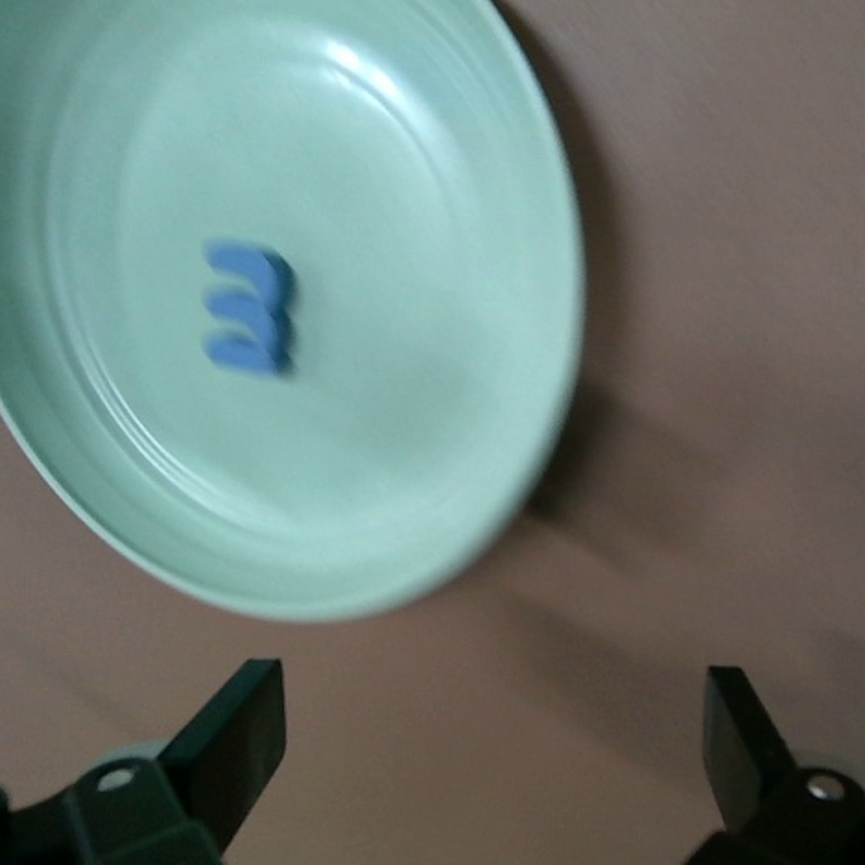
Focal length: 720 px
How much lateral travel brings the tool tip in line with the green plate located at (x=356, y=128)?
39 mm to the left
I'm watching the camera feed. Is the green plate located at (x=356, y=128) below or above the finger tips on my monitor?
Above
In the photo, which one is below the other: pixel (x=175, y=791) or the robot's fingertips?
Pixel (x=175, y=791)
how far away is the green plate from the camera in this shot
Approximately 192 mm
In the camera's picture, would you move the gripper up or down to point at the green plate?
Up
